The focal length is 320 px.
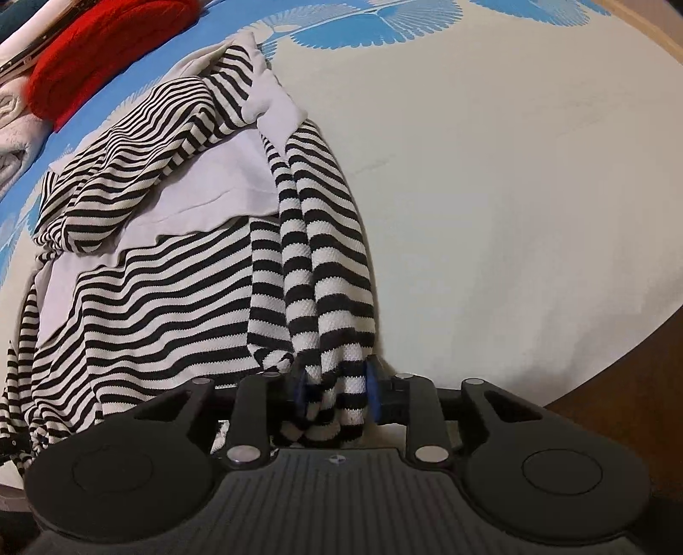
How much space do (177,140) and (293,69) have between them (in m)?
0.173

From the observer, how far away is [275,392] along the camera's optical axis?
9.2 centimetres

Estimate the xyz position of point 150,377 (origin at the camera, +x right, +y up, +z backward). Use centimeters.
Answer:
(-13.5, -6.6, -19.4)

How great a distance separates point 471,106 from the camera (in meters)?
0.238

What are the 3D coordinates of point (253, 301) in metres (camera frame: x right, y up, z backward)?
(-0.047, -0.009, -0.175)

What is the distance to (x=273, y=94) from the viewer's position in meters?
0.270

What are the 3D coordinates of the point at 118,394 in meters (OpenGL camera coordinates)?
(-0.153, -0.075, -0.173)

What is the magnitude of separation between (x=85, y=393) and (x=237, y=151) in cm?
27.0

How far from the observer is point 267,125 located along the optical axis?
25.2cm

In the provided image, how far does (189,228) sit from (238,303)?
0.095 meters

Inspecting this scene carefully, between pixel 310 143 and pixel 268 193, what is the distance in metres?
0.052

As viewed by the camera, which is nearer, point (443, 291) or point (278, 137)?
point (443, 291)

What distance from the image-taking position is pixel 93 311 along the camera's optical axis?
220 mm

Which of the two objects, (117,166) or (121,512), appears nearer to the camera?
(121,512)

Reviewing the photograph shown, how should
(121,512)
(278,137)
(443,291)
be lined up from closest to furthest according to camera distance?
1. (121,512)
2. (443,291)
3. (278,137)

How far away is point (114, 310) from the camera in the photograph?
234 mm

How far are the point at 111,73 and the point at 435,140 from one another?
970 millimetres

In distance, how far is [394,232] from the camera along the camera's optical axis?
0.690 feet

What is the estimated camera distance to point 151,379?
0.193m

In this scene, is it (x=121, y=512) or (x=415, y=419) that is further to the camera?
(x=415, y=419)

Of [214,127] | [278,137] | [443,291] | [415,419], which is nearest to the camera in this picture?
[415,419]

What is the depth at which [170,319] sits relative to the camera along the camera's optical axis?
21.6cm

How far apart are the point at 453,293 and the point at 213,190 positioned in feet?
0.703
